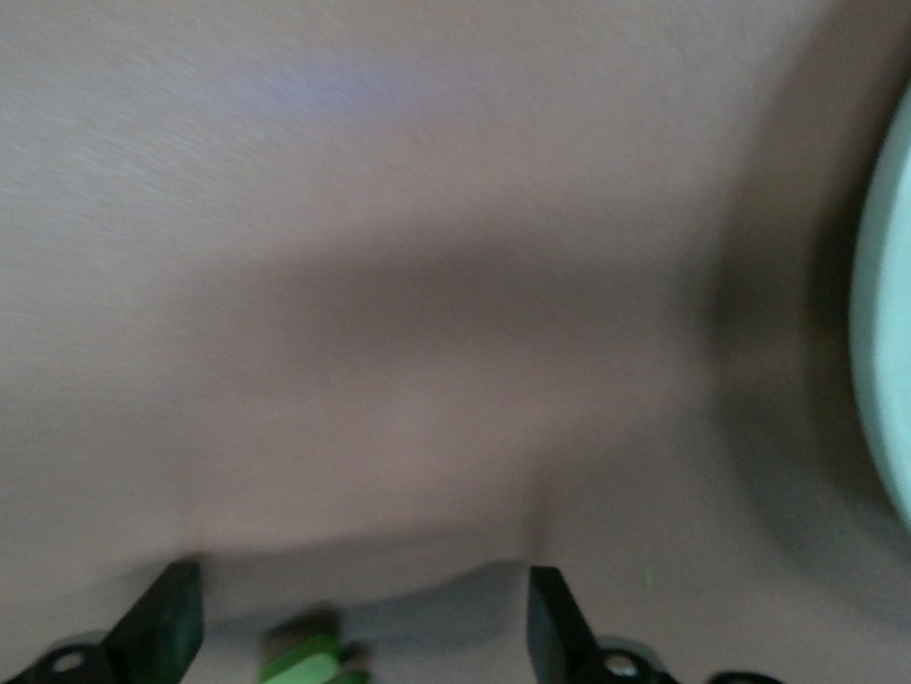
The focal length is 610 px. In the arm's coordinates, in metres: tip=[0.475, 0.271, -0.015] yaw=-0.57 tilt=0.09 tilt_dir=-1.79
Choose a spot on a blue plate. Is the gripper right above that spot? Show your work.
Blue plate: pixel (881, 288)
Where the gripper would land: (369, 585)
Gap right in the image ≈ 0.098 m
Gap up in the image ≈ 0.082 m
Image right, in the arm's axes = (cos(yaw), sin(yaw)) = (cos(-0.57), sin(-0.57)) = (0.842, -0.540)
Image up, in the arm's axes = (-sin(yaw), cos(yaw)) = (0.540, 0.842)
Move = gap right * image right + gap up * image up = 0.098 * (0.842, -0.540) + 0.082 * (0.540, 0.842) = (0.127, 0.016) m
Goal = tip + move = (0.475, 0.271) + (0.127, 0.016) = (0.602, 0.287) m
Distance to move = sqrt(0.127^2 + 0.016^2) = 0.128 m
Lined up (within 0.02 m)? 0.128 >= 0.02, so no
